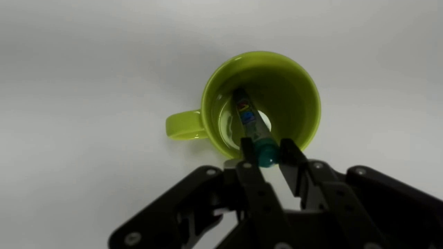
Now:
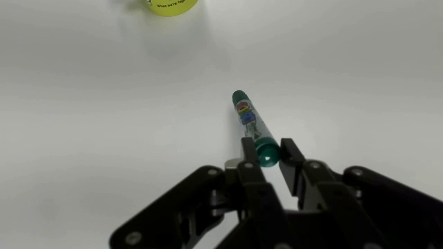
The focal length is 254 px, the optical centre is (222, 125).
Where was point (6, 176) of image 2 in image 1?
out of view
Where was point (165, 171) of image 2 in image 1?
out of view
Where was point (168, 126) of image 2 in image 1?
out of view
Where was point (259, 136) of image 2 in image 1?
moved
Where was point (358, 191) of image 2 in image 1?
on the gripper
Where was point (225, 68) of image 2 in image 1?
hidden
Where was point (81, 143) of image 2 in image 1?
out of view
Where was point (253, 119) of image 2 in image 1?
moved
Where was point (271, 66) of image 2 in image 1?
hidden
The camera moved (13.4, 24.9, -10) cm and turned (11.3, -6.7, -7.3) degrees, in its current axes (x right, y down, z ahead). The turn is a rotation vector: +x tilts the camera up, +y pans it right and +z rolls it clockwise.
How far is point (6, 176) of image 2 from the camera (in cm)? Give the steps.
Match in image 1: out of view, so can't triangulate
Depth by eye ≈ 31.5 cm
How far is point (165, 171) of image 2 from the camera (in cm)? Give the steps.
Match in image 1: out of view, so can't triangulate
Depth by eye ≈ 28.7 cm
